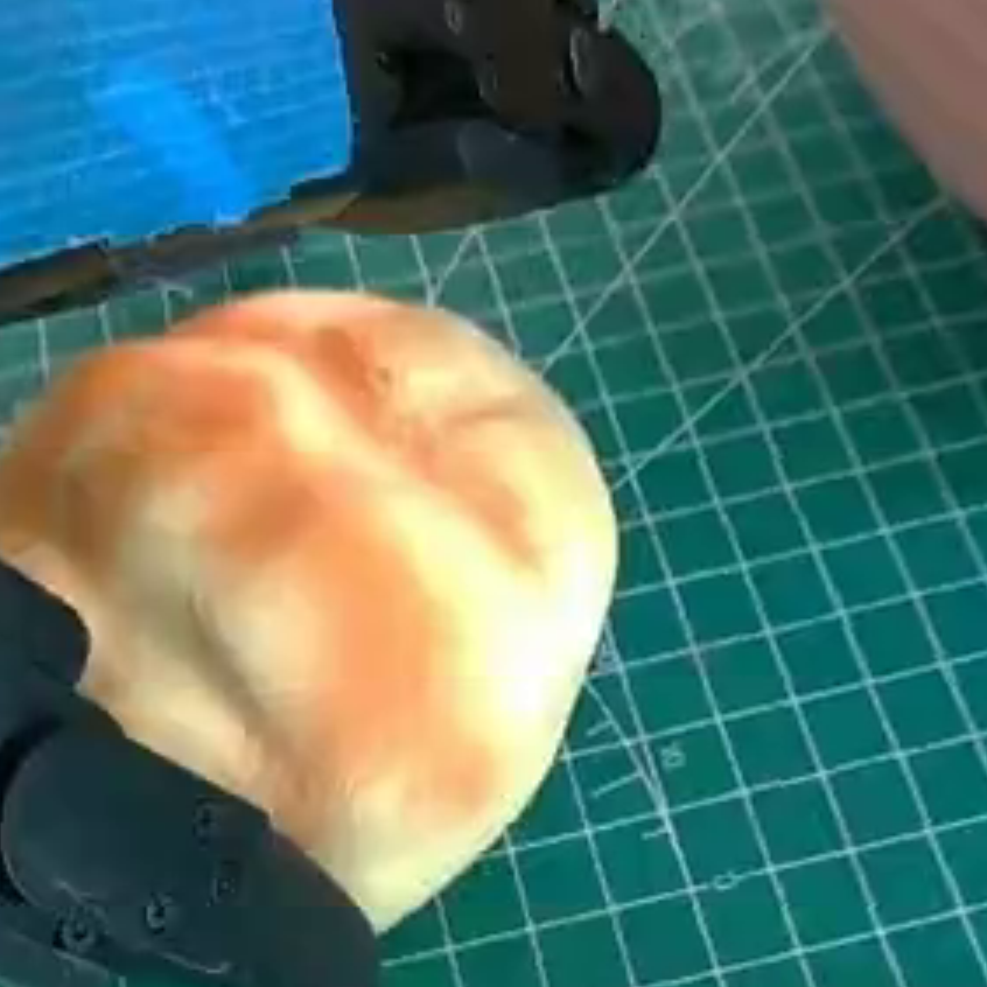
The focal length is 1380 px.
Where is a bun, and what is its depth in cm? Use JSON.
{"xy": [302, 575], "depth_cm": 13.2}
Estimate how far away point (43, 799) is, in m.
0.090
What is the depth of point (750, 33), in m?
0.221
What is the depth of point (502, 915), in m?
0.161
